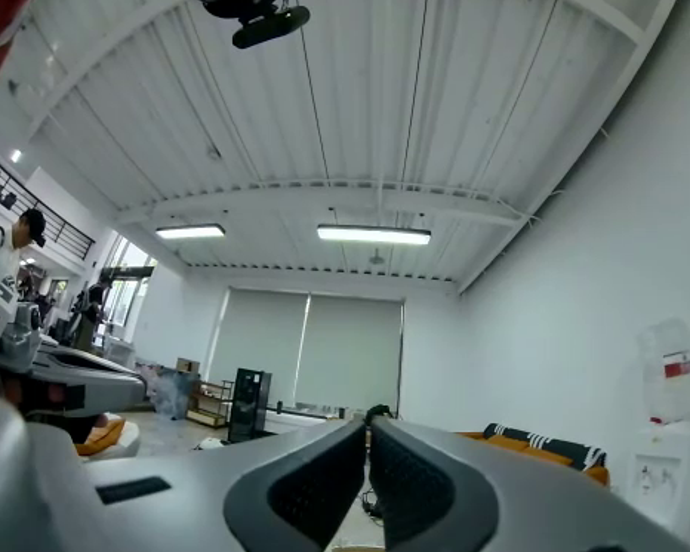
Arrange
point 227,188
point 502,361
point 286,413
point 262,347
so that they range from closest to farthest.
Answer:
1. point 502,361
2. point 227,188
3. point 286,413
4. point 262,347

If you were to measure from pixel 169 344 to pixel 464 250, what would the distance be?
534.0 centimetres

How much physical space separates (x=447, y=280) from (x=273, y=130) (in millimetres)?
3235

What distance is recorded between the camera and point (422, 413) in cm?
277.9

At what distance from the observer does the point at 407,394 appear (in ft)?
9.672

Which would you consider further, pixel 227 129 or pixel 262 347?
pixel 262 347

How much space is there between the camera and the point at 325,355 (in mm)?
3464

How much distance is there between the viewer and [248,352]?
142.89 inches

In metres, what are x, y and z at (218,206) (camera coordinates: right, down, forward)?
(-1.428, -0.807, 2.406)

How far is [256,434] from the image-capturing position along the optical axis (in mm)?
2549

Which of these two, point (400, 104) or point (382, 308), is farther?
point (382, 308)

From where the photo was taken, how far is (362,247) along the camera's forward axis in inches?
122.52

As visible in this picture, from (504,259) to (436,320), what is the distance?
1.456 metres

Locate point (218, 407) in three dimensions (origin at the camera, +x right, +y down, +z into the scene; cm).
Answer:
(-208.9, 201.0, 300.2)

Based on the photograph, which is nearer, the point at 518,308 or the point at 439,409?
the point at 518,308

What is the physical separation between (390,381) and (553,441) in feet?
7.845

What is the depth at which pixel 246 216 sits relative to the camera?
109.16 inches

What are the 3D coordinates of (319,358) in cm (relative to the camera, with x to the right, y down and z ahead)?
(-43.9, 132.6, 345.5)

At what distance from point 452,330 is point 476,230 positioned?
167.4 centimetres

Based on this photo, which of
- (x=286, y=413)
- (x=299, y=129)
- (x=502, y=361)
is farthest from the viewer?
(x=286, y=413)

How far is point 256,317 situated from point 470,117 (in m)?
4.009

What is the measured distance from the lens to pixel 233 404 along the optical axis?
2.580 meters

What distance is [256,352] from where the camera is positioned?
3.614 metres
